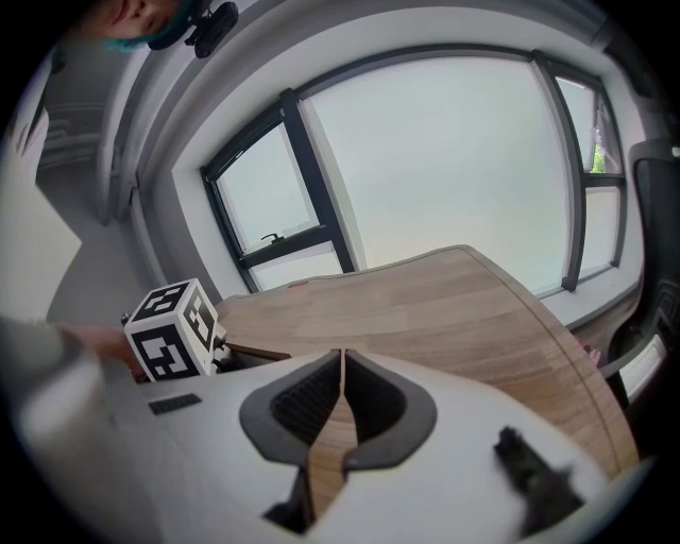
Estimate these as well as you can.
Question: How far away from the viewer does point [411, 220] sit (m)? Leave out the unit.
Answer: 0.836

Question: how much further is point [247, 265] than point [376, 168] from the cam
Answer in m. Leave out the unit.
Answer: 0.467

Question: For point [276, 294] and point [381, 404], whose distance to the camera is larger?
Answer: point [276, 294]

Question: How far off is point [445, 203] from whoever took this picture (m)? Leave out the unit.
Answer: 0.745

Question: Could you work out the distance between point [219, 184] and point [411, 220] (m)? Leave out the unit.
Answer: 1.453

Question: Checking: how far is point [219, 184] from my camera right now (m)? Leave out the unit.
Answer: 1.011

